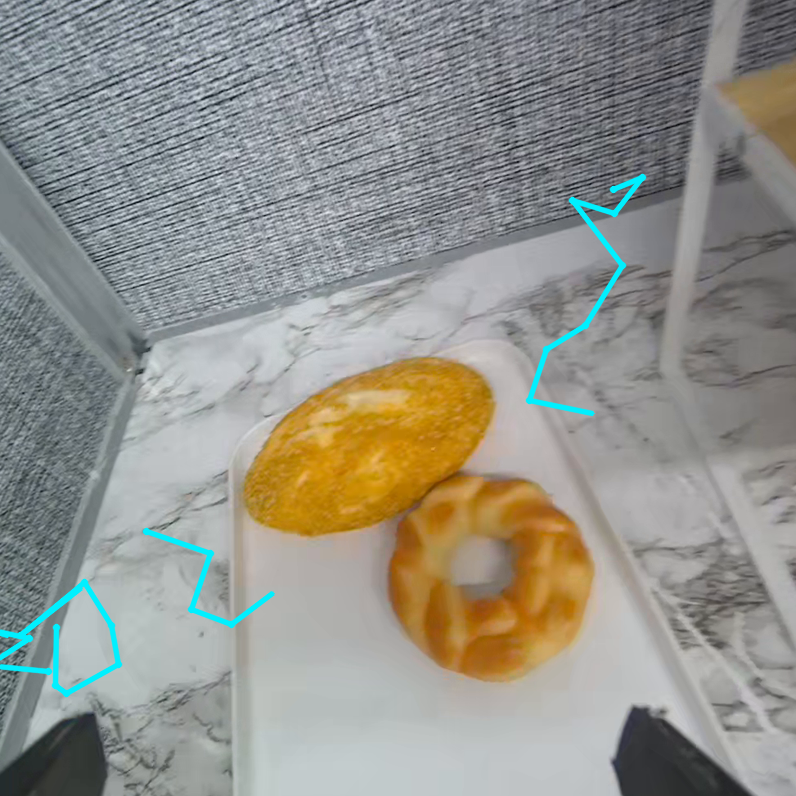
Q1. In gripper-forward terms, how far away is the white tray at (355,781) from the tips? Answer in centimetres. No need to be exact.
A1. 10

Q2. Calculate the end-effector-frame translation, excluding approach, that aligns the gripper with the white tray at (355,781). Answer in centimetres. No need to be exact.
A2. 0 right, then 16 down

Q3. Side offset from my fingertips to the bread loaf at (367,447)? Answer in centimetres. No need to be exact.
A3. 1 right

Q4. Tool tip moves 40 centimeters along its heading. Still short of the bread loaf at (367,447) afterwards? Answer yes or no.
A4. No

